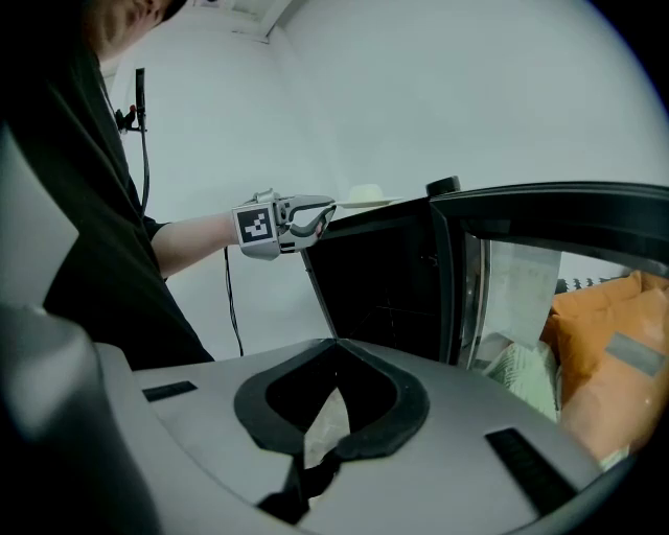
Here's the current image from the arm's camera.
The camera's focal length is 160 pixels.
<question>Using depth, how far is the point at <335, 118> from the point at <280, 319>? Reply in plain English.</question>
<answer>Straight line: 107 centimeters.</answer>
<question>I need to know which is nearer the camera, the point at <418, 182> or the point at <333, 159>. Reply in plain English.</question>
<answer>The point at <418, 182>.</answer>
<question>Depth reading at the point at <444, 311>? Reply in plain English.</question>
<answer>Roughly 15 centimeters.</answer>
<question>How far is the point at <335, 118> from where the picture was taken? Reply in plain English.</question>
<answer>66 centimeters from the camera.</answer>
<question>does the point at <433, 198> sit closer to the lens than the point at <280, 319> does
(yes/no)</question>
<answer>Yes</answer>
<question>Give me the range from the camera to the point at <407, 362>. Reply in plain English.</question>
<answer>It's roughly 7 centimeters from the lens.</answer>
